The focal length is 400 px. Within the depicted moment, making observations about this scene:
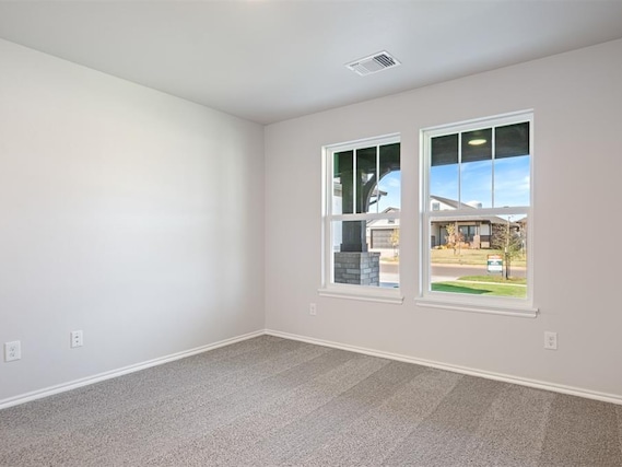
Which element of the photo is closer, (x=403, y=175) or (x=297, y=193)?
(x=403, y=175)

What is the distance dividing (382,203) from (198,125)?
1.95 metres

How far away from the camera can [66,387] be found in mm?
2980

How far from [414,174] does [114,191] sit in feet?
8.31

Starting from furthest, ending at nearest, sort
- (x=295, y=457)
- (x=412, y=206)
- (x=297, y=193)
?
(x=297, y=193) → (x=412, y=206) → (x=295, y=457)

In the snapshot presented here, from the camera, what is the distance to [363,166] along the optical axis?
4.06 meters

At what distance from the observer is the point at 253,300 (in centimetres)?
452

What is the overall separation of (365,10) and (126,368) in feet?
10.5

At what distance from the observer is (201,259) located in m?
4.00

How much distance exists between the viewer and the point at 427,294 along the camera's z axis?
3.52 meters

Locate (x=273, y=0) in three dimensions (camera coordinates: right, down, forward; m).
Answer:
(-0.20, -1.29, 2.24)

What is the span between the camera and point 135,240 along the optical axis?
11.3ft

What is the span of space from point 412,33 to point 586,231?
179 centimetres

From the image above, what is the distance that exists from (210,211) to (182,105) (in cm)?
104

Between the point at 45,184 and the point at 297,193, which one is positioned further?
the point at 297,193

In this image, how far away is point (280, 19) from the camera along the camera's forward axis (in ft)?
7.96

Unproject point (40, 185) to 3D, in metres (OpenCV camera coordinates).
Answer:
(-1.89, -0.34, 2.88)

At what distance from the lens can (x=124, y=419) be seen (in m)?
2.48

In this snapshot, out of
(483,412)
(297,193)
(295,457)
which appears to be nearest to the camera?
(295,457)

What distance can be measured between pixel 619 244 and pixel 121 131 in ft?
12.4

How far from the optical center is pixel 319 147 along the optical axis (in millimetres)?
4210

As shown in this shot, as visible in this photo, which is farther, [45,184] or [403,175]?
[403,175]

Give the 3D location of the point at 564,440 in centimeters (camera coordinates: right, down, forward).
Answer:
(138, 112, 214)
